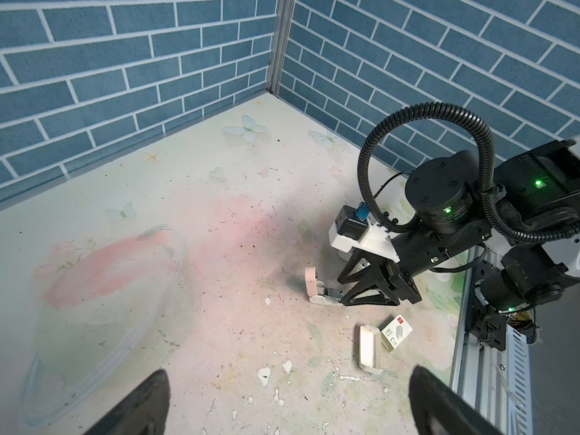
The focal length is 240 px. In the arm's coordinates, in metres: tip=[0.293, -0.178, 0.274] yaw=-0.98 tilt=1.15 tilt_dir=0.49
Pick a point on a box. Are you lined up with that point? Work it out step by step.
Box: pixel (394, 332)
Where the gripper would land if lowered straight down: (236, 425)
Error right in the image ~ 0.240 m
Error up in the image ~ 0.114 m
Image right, in the arm's axes = (cos(yaw), sin(yaw)) = (cos(-0.98), sin(-0.98)) = (0.557, -0.830)
Image up, in the arm's axes = (-sin(yaw), cos(yaw)) = (0.830, 0.557)
Move = error right * image right + error up * image up = 0.240 * (0.557, -0.830) + 0.114 * (0.830, 0.557) = (0.228, -0.136) m
Target = tip + move = (0.293, -0.178) + (0.228, -0.136) = (0.521, -0.314) m
Length of the move = sqrt(0.228**2 + (-0.136)**2) = 0.265 m
Lined up (within 0.02 m)? 0.265 >= 0.02, so no
